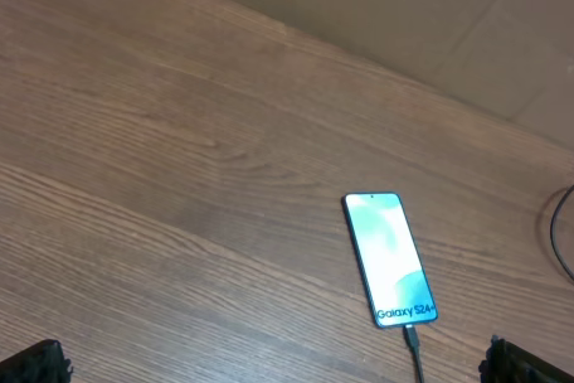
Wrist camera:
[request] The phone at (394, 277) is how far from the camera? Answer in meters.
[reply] 0.449
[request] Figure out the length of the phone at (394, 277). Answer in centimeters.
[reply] 15.4
